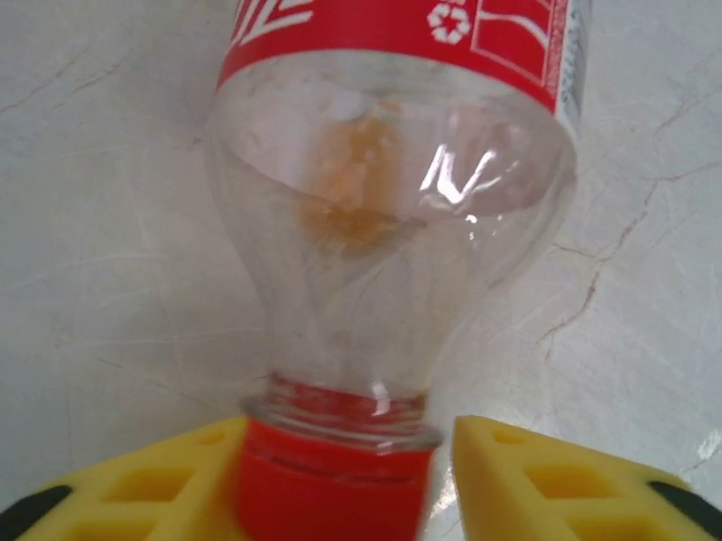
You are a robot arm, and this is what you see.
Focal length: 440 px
Tell me how far into the scene the red label near (378, 27) sits, measured from the camera. Give it in millimeters. Tell me briefly. -> Looking through the camera, the red label near (378, 27) is about 76 mm away.
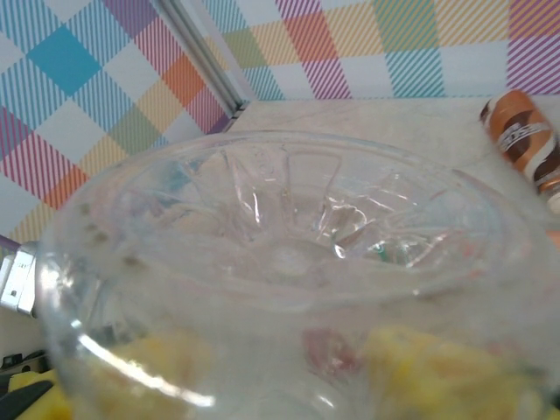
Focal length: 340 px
Tell me how far into the scene point (433, 145) sits, measured from the camera. Give it in millimeters. Tell me briefly. -> Looking through the camera, point (433, 145) is about 502 mm away.
